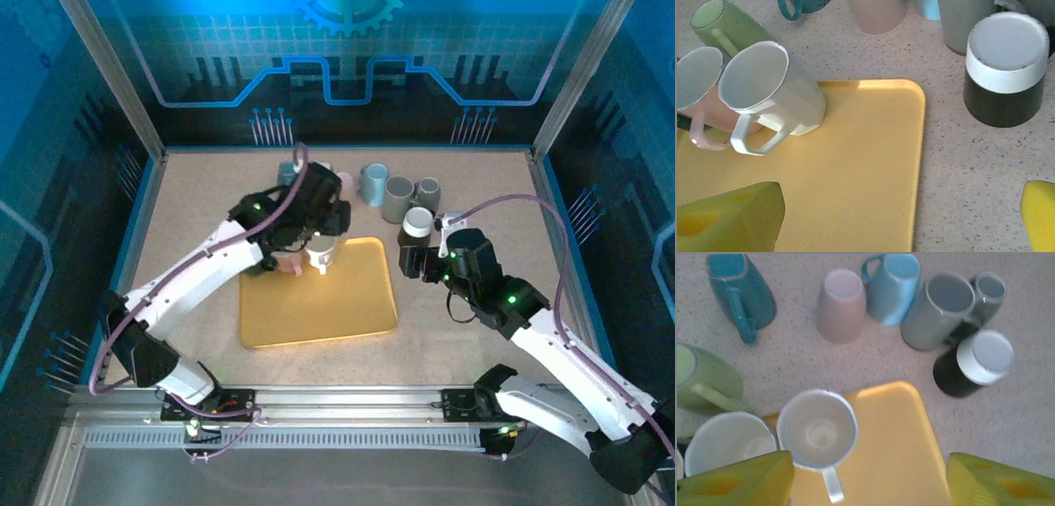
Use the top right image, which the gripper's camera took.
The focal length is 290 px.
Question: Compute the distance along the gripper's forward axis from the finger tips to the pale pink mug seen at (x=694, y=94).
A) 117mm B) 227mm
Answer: B

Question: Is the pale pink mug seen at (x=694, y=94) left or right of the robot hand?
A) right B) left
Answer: B

